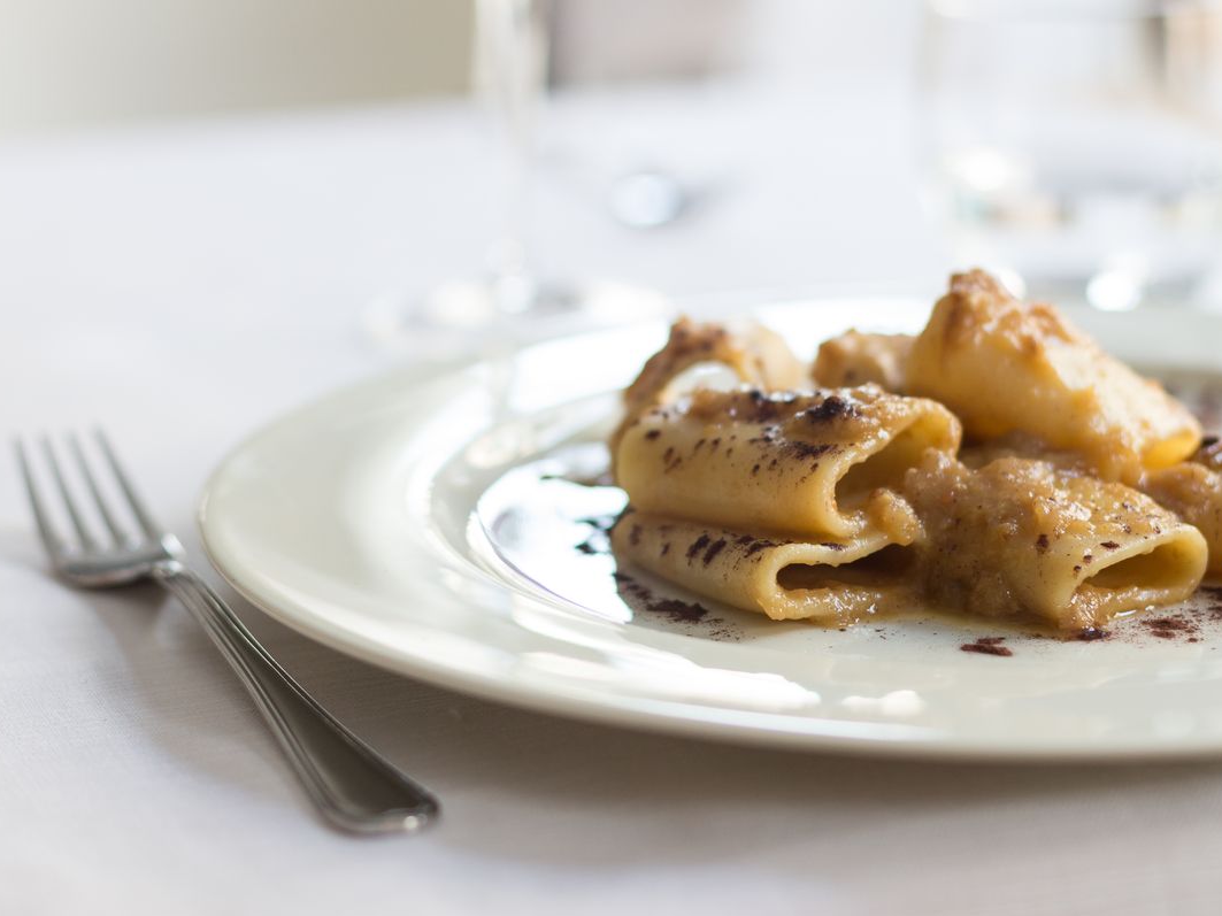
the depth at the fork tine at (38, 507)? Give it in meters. 0.546 m
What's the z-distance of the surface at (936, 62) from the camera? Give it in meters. 0.728 m
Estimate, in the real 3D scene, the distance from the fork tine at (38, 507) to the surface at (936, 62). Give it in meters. 0.316 m
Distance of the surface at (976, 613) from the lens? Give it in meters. 0.466 m
